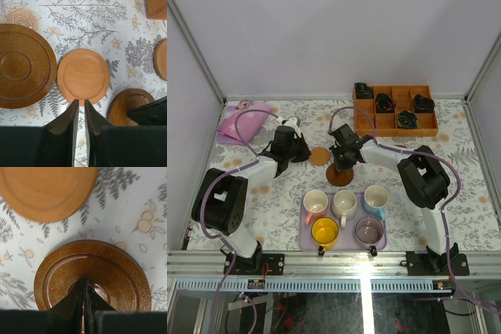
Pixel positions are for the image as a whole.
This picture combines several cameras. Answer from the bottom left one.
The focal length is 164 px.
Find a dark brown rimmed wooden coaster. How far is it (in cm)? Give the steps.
Pixel: (123, 281)
Edges: (36, 274), (145, 275)
Apparent size = √((145 - 36)² + (275 - 274)²) = 109 px
True size ≈ 9.8 cm
Depth = focal length × true size / apparent size = 164 × 9.8 / 109 = 14.7 cm
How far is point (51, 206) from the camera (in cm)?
13.2
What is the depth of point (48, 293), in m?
0.160
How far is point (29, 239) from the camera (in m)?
0.154
